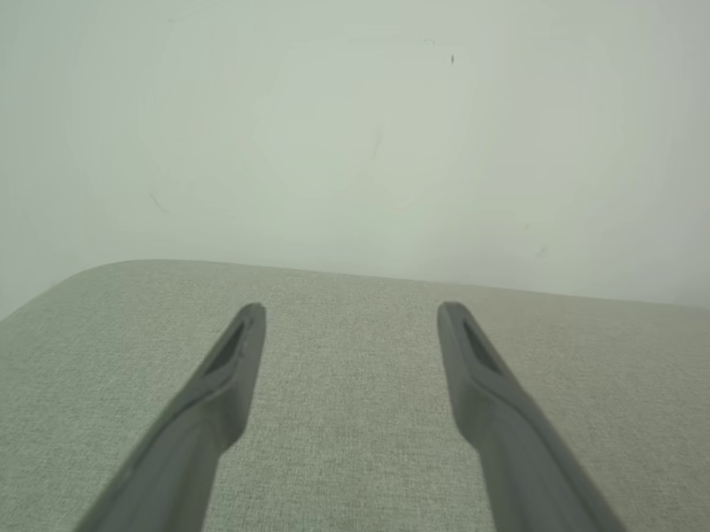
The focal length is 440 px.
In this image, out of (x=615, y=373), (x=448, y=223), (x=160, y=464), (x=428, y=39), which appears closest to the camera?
(x=160, y=464)

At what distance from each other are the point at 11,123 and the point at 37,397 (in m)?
0.516

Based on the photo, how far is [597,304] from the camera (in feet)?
1.584

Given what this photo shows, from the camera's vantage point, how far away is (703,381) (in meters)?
0.349

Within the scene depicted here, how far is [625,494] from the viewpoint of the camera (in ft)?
0.799

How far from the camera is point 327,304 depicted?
0.421 metres

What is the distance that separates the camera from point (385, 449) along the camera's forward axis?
25.9 centimetres

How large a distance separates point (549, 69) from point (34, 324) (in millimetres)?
647

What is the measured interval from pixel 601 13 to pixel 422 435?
1.850ft

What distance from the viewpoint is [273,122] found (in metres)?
0.596

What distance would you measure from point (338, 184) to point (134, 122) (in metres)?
0.298

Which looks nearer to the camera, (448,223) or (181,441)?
(181,441)

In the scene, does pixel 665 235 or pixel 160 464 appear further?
pixel 665 235

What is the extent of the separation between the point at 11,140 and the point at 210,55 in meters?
0.331

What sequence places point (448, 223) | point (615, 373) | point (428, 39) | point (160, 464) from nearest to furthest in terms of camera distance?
point (160, 464) < point (615, 373) < point (428, 39) < point (448, 223)

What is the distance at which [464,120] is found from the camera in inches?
23.28

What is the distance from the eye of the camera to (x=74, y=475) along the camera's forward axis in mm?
231

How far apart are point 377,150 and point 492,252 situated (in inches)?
9.15

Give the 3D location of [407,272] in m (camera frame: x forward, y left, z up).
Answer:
(0.678, -0.080, -0.010)

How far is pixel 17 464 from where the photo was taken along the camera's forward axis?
9.29 inches

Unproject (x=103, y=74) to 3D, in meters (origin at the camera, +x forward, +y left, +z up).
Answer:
(0.575, 0.342, 0.260)

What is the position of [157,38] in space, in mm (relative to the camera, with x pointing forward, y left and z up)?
(557, 258, 298)

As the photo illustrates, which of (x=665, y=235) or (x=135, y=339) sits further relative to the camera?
(x=665, y=235)
